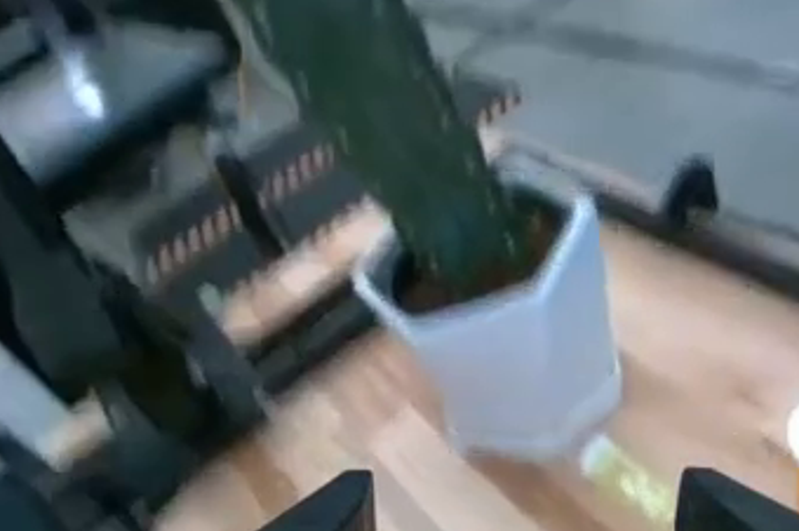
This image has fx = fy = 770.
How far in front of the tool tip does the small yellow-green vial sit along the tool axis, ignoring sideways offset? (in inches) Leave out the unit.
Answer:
12.0
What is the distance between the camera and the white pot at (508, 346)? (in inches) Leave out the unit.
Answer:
16.6
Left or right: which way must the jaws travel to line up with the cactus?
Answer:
left
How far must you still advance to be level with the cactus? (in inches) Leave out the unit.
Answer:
10.6
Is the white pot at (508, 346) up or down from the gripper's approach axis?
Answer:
down
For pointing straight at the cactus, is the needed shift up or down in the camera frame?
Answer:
up
